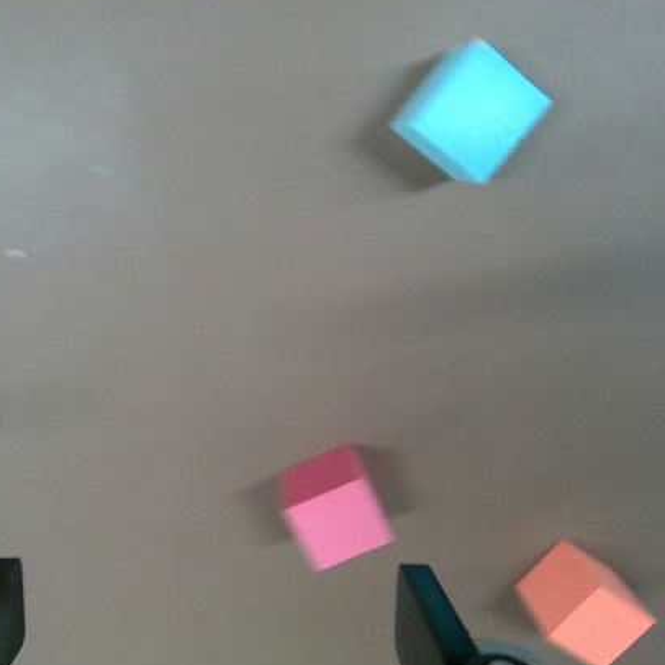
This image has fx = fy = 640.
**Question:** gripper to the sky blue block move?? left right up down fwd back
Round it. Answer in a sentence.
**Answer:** Head 14 centimeters right, 19 centimeters up and 23 centimeters forward.

